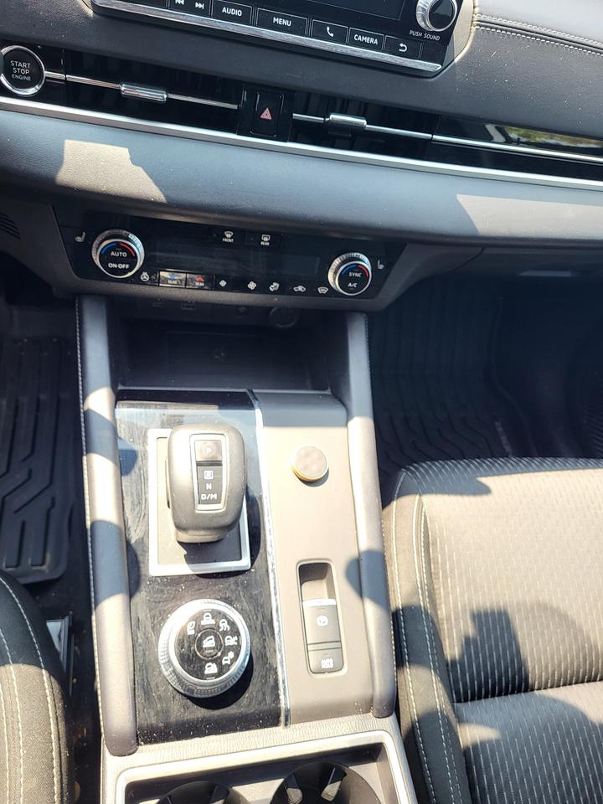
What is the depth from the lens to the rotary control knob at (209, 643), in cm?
47.1
